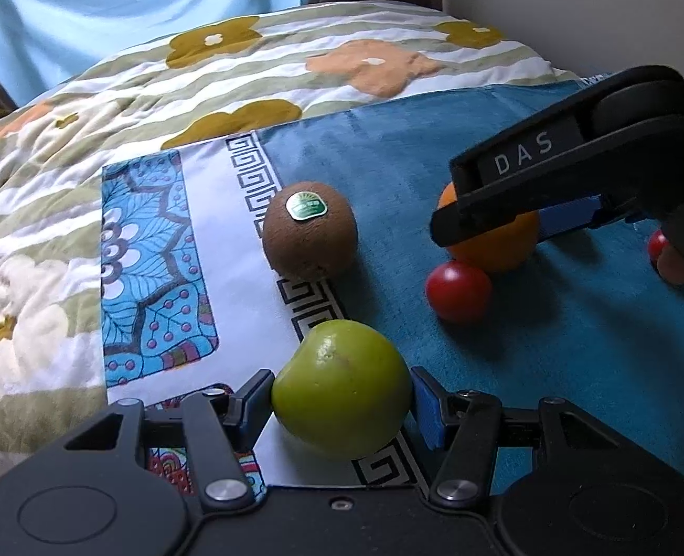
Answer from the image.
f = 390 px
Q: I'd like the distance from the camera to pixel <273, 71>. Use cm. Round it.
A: The depth is 76 centimetres.
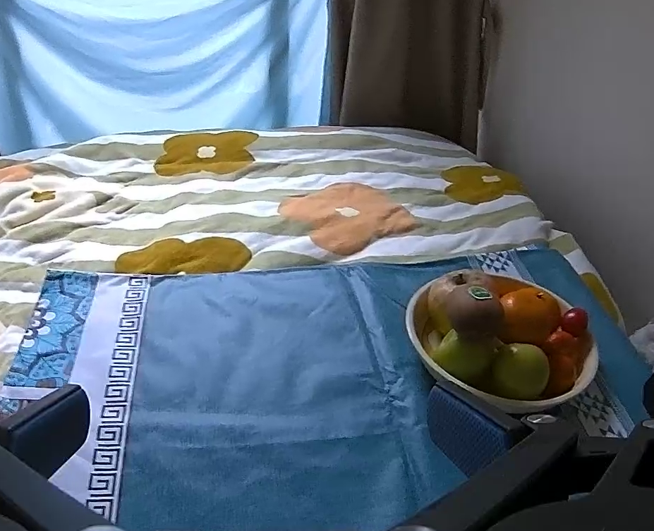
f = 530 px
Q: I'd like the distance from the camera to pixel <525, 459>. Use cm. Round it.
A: The depth is 9 centimetres.
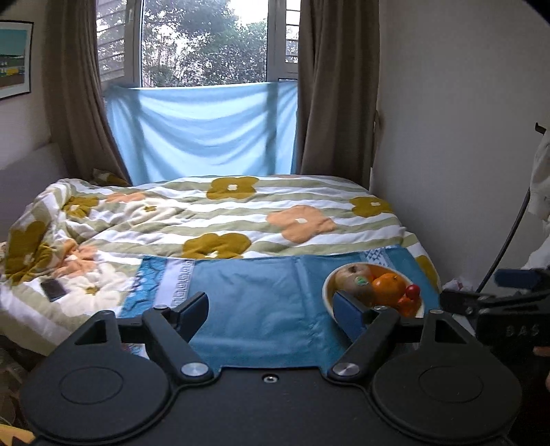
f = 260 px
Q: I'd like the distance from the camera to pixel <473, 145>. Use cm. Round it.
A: The depth is 74 centimetres.
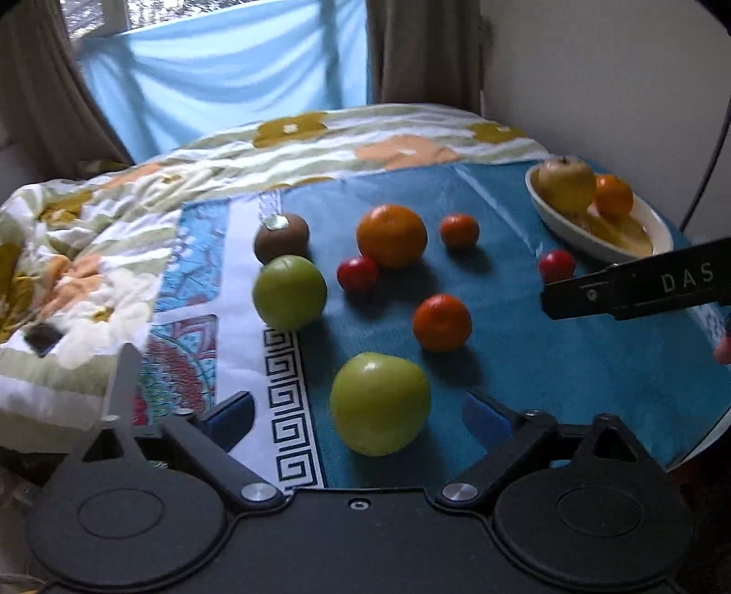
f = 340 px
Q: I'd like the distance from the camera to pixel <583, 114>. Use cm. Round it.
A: The depth is 82 centimetres.
